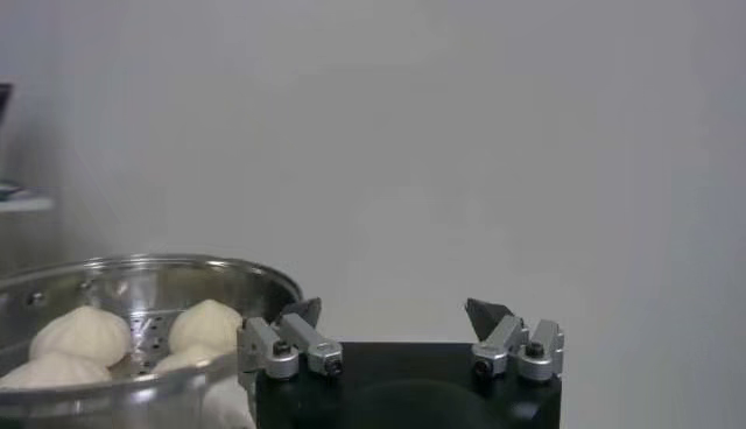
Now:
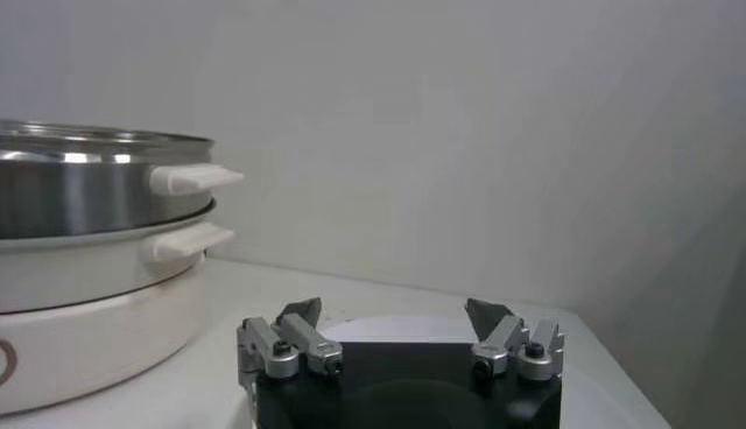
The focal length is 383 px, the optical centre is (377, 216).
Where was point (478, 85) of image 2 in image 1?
[686, 223]
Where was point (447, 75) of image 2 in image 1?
[631, 204]
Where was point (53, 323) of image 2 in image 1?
out of view
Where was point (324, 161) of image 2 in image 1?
[448, 294]
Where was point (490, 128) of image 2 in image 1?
[705, 289]
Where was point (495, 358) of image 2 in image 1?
on the gripper
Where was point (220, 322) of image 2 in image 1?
out of view
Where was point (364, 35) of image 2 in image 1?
[509, 145]
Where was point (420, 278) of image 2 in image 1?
out of view
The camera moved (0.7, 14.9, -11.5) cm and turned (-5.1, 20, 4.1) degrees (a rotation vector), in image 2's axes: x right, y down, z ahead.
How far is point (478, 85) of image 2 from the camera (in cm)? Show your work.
In image 1: (686, 223)
Lens distortion: small
Without the rotation = (686, 223) rotated by (5.1, -20, -4.1) degrees = (508, 176)
Shift in y = 176 − 85 = 91 px
Pixels from centre = 176 − 216 = -40 px
Depth = (focal length × move down − pixels from centre × move ahead) ÷ shift = (383 × 14.9 − (-40) × (-11.5)) ÷ 91 = (5706.7 − 460) ÷ 91 = 5246.7 ÷ 91 = 57.7 cm
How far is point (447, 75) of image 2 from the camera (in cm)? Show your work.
In image 1: (631, 204)
Lens distortion: small
Without the rotation = (631, 204) rotated by (5.1, -20, -4.1) degrees = (468, 162)
Shift in y = 162 − 75 = 87 px
Pixels from centre = 162 − 216 = -54 px
Depth = (focal length × move down − pixels from centre × move ahead) ÷ shift = (383 × 14.9 − (-54) × (-11.5)) ÷ 87 = (5706.7 − 621) ÷ 87 = 5085.7 ÷ 87 = 58.5 cm
